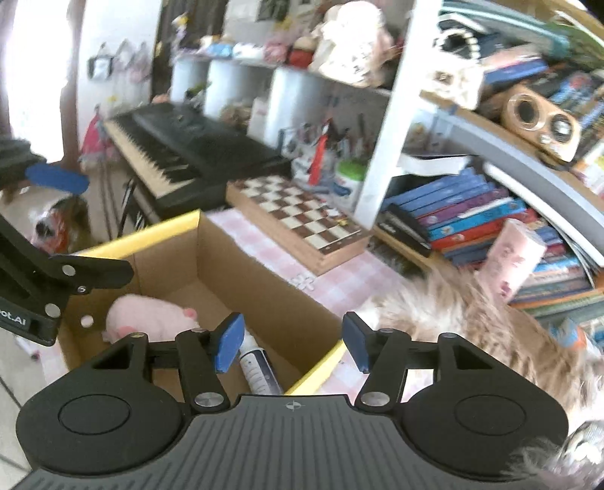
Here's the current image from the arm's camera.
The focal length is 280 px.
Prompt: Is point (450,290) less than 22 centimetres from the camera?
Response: No.

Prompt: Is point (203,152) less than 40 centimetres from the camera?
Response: No.

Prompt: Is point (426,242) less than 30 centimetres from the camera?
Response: No.

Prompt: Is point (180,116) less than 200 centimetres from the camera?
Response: Yes.

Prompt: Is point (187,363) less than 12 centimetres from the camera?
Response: Yes.

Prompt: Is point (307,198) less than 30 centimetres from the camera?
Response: No.

